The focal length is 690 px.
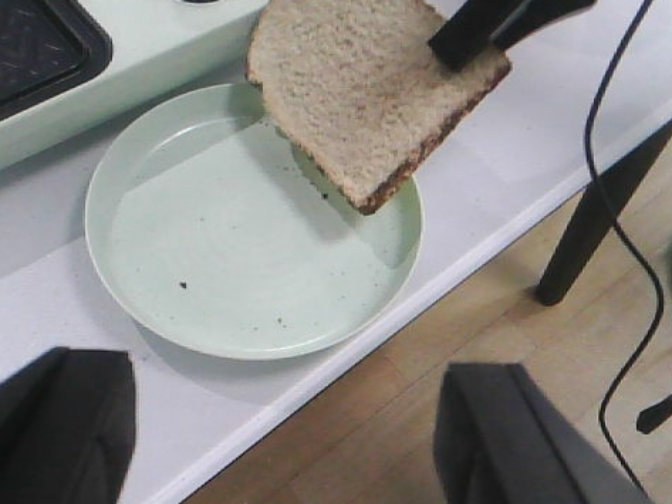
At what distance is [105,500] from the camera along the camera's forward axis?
97mm

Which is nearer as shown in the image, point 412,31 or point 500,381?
point 500,381

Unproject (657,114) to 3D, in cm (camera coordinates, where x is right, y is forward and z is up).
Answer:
(21.6, 48.6, 9.3)

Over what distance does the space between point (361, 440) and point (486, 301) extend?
362mm

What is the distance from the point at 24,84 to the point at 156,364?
164 millimetres

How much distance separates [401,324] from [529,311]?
99.0 centimetres

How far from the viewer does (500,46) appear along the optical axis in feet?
1.153

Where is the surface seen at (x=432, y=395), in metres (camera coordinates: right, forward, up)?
(0.165, 1.211, -0.246)

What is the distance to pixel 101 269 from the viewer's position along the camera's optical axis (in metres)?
0.354

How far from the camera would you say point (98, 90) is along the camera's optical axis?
0.372 metres

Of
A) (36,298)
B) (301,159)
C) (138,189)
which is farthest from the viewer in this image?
(301,159)

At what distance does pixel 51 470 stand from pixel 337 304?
29.5cm

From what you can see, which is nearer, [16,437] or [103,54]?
[16,437]

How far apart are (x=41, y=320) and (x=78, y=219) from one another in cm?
6.4

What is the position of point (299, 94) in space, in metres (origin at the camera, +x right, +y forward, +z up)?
(-0.021, 0.391, 0.089)

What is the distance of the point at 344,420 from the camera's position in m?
1.171

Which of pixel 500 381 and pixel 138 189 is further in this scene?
pixel 138 189

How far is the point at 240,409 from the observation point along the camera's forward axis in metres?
0.345

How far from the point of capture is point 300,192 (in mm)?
412

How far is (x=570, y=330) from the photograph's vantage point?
130.3cm

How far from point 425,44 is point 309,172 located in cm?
10.3

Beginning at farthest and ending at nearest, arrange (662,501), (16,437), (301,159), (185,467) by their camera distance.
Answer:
(662,501) → (301,159) → (185,467) → (16,437)

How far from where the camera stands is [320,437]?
115.1 centimetres
